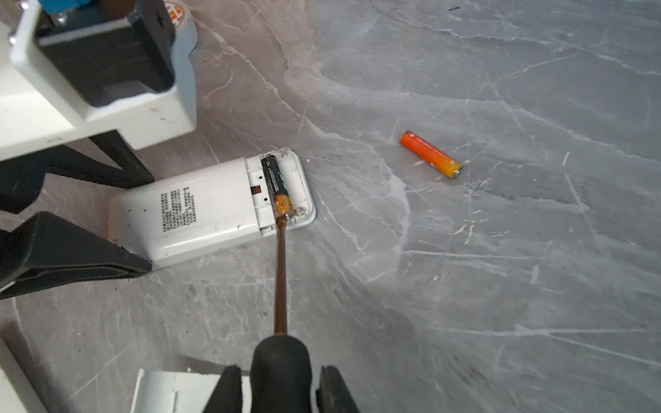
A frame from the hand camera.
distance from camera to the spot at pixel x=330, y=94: 27.3 cm
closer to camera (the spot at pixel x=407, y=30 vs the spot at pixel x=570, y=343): the spot at pixel x=570, y=343
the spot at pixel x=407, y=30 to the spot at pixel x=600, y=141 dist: 17.0 cm
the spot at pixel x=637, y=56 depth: 28.4 cm
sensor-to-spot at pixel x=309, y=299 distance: 18.6 cm
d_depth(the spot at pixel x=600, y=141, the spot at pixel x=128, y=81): 14.9 cm
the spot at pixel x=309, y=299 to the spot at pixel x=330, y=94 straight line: 16.1 cm
